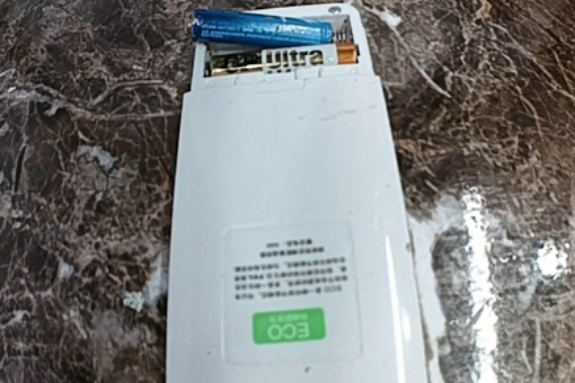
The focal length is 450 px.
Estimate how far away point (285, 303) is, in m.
0.092
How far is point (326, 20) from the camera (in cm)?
13.1
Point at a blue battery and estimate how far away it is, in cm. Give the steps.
Position in the image: (215, 26)
Opposite edges: (193, 24), (332, 36)
Apparent size = sqrt((332 - 193)^2 + (36 - 24)^2) = 140 px
Physical size: about 4.1 cm
Depth = focal length * physical size / apparent size = 450 * 4.1 / 140 = 13.2 cm
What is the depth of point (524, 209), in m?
0.116
